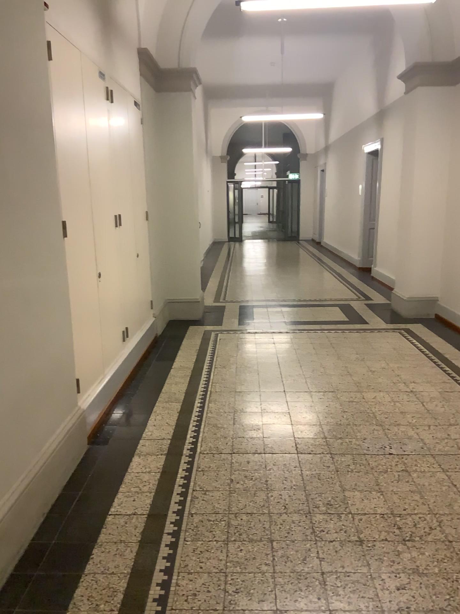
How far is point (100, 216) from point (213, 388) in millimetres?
1639

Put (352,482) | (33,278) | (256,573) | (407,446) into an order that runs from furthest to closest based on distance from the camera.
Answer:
(407,446) > (352,482) > (33,278) > (256,573)

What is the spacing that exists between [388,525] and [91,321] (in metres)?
2.27

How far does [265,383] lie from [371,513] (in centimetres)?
185

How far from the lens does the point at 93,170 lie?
11.9 ft

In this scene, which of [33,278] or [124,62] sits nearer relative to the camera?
[33,278]

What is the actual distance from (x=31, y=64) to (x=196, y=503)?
2337 mm

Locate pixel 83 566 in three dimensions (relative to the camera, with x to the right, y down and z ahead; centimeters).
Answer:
(-62, 114, 218)

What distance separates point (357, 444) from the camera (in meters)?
3.20

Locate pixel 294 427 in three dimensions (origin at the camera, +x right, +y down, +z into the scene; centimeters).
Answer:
(45, 86, 346)

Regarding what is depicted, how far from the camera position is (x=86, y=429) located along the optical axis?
10.7ft

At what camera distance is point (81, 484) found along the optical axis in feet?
9.12

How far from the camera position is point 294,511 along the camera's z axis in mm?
2535

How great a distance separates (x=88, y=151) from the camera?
352 centimetres

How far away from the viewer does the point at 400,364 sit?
4660mm

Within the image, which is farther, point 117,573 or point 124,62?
point 124,62

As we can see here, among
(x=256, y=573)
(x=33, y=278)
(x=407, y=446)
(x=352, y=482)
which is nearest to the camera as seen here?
(x=256, y=573)

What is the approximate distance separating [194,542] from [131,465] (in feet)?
2.62

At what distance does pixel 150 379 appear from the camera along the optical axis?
4469mm

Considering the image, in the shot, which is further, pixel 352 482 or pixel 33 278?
pixel 352 482

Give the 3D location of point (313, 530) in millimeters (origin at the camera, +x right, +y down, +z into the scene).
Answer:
(398, 1076, 2387)

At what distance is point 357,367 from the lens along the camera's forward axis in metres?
4.62

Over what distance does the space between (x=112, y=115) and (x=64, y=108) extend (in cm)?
117
